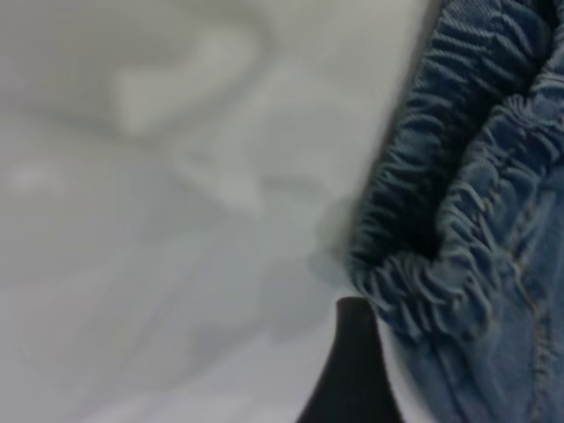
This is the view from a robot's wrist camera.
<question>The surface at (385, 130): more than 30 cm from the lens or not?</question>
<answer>no</answer>
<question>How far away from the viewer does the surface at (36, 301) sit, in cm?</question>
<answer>15.0 cm</answer>
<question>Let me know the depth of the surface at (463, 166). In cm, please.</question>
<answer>17.8 cm</answer>
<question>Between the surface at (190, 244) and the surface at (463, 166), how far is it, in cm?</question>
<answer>9.2 cm</answer>
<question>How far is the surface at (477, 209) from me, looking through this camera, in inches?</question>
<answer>7.2 in</answer>
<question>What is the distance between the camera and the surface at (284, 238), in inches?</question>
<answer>7.3 in</answer>
